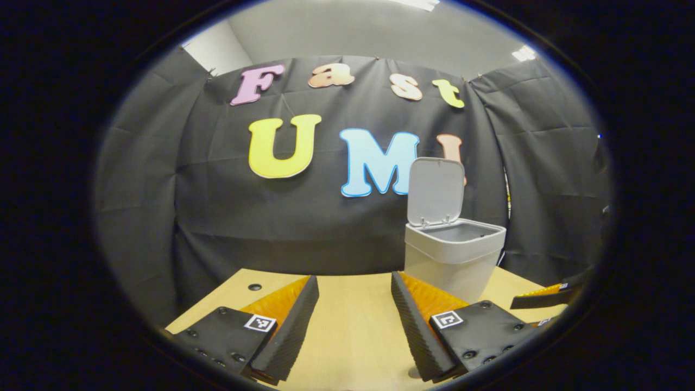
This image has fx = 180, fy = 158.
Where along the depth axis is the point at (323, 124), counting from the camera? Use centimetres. Around 72.1 cm
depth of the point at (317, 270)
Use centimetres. Around 72.4 cm
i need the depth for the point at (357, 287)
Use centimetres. Around 58.0 cm
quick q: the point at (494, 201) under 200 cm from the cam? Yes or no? Yes
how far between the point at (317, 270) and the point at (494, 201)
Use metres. Around 1.177 m
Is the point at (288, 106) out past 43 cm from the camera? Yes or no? Yes
